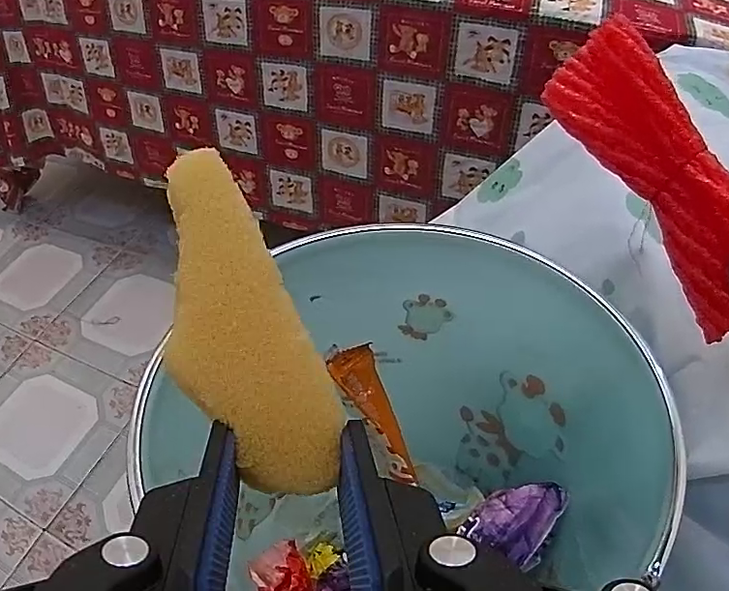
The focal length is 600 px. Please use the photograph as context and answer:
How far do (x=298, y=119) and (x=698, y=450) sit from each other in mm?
780

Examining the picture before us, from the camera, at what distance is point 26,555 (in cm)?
72.2

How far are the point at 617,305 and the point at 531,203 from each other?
0.380 ft

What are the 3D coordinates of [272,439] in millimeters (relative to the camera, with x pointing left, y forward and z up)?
(18, 115, -29)

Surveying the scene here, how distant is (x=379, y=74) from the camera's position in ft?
2.549

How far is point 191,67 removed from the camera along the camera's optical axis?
2.905 feet

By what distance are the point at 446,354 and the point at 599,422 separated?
0.102m

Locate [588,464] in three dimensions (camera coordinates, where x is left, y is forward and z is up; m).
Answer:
(-0.114, 0.279, -0.084)

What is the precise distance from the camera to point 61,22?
2.993ft

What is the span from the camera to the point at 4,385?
37.47 inches

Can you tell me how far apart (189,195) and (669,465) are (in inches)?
7.59

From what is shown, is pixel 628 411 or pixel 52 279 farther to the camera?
pixel 52 279

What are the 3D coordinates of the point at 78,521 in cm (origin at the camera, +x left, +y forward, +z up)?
(41.8, 77.4, -34.3)

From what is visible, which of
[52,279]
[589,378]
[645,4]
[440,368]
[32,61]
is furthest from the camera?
[52,279]

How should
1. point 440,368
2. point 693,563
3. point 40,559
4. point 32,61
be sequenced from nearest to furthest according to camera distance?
point 693,563 → point 440,368 → point 40,559 → point 32,61

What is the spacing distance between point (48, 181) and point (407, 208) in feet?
3.488

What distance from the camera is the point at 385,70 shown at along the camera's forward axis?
30.26 inches

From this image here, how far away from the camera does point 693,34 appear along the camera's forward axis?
1.891 feet

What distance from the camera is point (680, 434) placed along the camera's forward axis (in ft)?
0.680

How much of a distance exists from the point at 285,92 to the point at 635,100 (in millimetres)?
757

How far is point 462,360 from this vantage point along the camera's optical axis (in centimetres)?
34.1

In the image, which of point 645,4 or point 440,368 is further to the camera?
point 645,4

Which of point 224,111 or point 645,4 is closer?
point 645,4
